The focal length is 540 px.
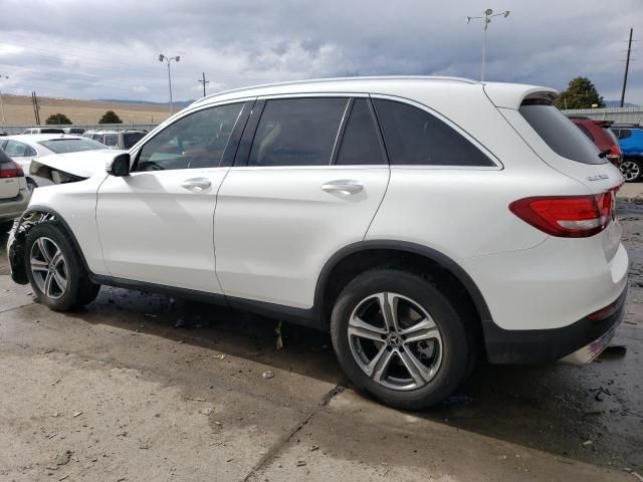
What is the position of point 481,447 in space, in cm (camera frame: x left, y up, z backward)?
(-83, -107, -279)

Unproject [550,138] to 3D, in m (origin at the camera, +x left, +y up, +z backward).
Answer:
(-1.20, 0.54, -2.83)

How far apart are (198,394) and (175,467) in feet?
2.41

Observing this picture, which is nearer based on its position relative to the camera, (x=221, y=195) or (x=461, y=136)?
(x=461, y=136)

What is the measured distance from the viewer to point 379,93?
3162 mm

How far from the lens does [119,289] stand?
5.62 metres

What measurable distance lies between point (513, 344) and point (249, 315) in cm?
263

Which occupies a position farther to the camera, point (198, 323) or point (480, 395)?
point (198, 323)

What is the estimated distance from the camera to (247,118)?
3674 mm

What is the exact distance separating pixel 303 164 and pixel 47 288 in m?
2.92

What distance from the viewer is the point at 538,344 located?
2.70m

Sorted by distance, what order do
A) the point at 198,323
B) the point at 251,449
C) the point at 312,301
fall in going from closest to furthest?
the point at 251,449 → the point at 312,301 → the point at 198,323

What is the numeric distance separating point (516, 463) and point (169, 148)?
3131 millimetres

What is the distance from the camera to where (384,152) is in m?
3.07

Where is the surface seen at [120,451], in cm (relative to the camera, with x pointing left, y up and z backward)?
(104, -109, -278)

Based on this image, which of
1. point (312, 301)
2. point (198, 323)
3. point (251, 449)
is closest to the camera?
point (251, 449)

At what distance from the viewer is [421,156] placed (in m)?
2.96

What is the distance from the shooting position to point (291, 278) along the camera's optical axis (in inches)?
132

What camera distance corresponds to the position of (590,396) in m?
3.32

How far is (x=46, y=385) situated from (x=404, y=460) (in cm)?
236

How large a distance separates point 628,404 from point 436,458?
4.46ft

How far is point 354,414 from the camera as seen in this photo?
3125 millimetres
